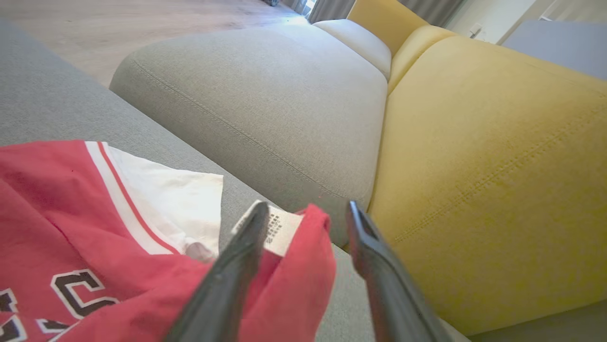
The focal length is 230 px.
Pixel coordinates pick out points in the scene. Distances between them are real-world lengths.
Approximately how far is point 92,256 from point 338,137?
1.484 feet

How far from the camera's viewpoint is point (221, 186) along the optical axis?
0.880ft

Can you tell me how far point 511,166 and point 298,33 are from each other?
2.924 feet

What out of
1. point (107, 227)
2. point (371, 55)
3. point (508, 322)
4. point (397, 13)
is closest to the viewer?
point (107, 227)

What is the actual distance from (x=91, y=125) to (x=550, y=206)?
0.519 metres

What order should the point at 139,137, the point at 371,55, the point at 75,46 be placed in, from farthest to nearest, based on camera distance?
the point at 371,55 > the point at 75,46 > the point at 139,137

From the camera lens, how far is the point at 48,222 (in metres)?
0.142

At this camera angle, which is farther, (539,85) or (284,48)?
(284,48)

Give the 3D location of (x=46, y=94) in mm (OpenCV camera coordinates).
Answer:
(-272, -102, 231)

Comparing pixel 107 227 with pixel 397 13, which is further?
pixel 397 13

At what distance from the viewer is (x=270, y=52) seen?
2.020ft

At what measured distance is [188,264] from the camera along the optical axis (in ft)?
0.474

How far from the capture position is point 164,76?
40.3cm

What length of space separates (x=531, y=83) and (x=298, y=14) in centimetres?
331.4

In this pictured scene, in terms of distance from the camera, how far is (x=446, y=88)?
54.2 centimetres

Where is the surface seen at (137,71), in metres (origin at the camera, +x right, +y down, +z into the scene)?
(-0.293, -0.209, 0.402)

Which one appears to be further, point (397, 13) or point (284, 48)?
point (397, 13)

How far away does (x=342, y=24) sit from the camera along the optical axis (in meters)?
1.661

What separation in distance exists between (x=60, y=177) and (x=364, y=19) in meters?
2.698

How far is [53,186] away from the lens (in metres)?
0.155

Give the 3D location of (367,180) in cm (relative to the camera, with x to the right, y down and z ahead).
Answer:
(13.4, -2.1, 49.5)

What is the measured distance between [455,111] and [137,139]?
504 millimetres

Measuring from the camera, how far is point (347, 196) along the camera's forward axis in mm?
447
